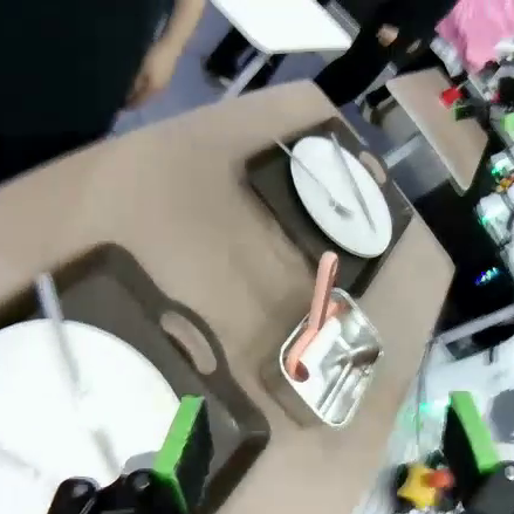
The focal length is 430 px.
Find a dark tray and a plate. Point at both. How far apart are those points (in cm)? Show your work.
Dark tray: pixel (268, 169), depth: about 69.1 cm
Plate: pixel (351, 233), depth: about 77.6 cm
Gap across the image: about 17.5 cm
Depth gap = 77.6 - 69.1 = 8.5 cm
Straight-line distance = sqrt(gap across the image^2 + depth gap^2) = sqrt(17.5^2 + 8.5^2) = 19.5 cm
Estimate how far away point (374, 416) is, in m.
0.626
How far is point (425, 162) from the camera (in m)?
2.101
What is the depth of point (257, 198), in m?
0.642
